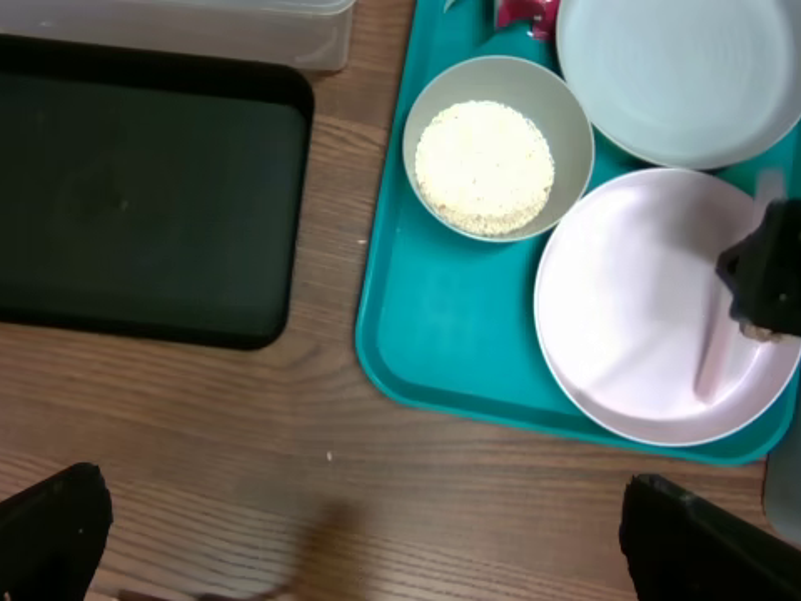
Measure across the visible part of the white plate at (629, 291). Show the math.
Actual size ≈ 18.5 cm
Edges: (613, 181), (706, 441)
Apparent size = √((706 - 613)² + (441 - 181)²) = 276 px
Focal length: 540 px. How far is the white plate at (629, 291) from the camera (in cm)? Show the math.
Depth = focal length · actual size / apparent size = 540 · 18.5 / 276 = 36.2 cm
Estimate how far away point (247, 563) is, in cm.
37.3
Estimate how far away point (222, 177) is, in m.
0.386
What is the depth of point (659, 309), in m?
0.379
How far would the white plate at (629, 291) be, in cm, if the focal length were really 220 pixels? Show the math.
Depth = focal length · actual size / apparent size = 220 · 18.5 / 276 = 14.7 cm
